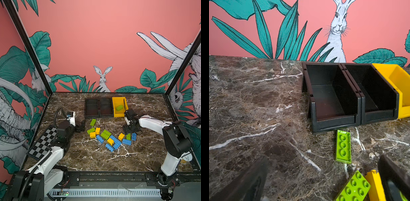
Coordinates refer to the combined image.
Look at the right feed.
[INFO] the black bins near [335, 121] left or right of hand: Right
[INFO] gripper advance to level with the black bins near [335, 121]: 0.144 meters
